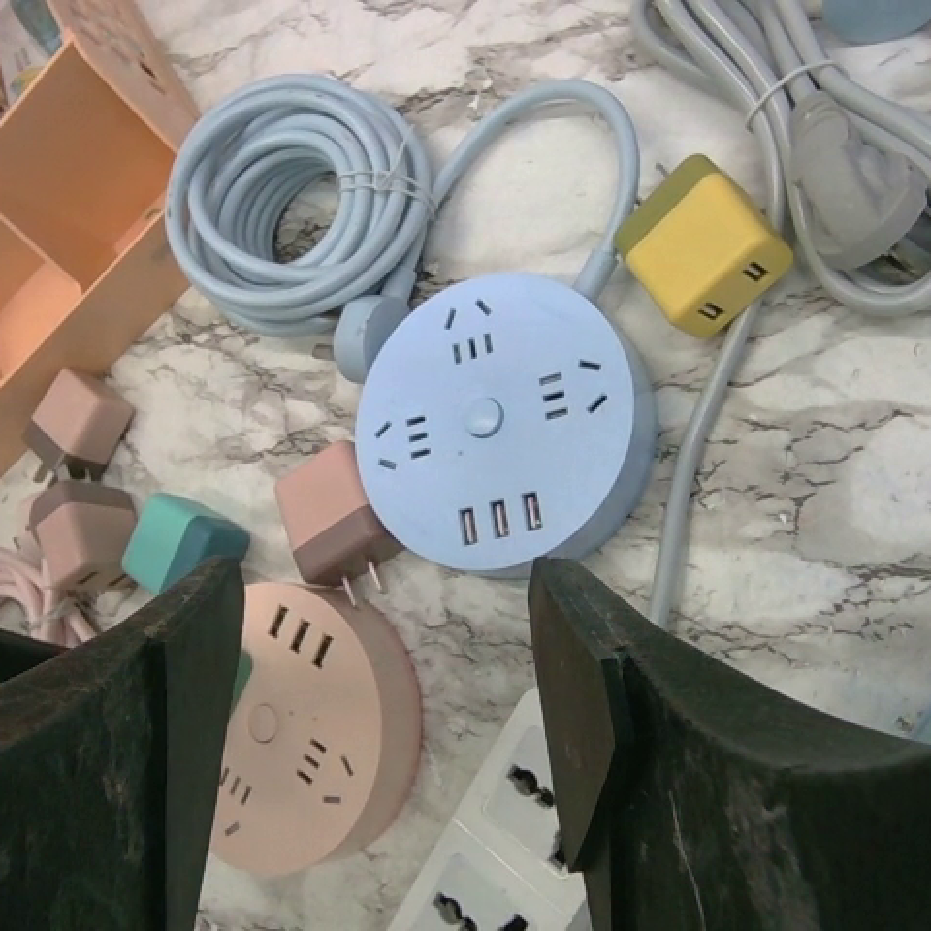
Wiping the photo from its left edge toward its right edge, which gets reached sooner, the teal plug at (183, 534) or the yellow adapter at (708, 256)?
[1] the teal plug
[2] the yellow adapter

[1]

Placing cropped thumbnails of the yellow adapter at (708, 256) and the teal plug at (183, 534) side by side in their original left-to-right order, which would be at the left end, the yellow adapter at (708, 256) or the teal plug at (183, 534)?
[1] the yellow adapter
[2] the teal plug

[2]

